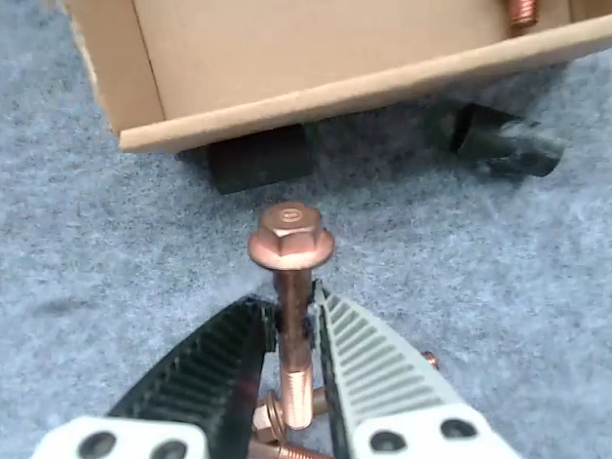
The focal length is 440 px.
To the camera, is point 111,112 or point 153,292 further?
point 153,292

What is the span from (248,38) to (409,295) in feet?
0.371

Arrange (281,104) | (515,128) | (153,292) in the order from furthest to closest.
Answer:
(153,292) → (515,128) → (281,104)

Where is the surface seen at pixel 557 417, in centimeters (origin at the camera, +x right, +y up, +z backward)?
(10.5, -7.8, -18.3)

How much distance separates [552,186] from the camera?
0.168 m

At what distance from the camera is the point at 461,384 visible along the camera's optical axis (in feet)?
0.592

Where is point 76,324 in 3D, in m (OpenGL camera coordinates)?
(-0.090, -0.037, -0.173)

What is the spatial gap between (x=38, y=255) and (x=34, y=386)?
5.4 cm

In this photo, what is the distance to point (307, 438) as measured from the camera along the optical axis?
18.2cm

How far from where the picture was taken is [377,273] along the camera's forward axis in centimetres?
17.2

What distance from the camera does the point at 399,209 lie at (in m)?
0.168

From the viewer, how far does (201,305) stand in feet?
0.567

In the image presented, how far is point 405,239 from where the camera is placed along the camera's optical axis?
0.559 ft

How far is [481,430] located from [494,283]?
4.36 inches

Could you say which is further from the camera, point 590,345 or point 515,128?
point 590,345

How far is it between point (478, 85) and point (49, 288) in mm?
179

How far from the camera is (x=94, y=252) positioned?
0.168 metres

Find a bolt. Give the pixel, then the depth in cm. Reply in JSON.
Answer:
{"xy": [289, 242], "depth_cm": 10.9}
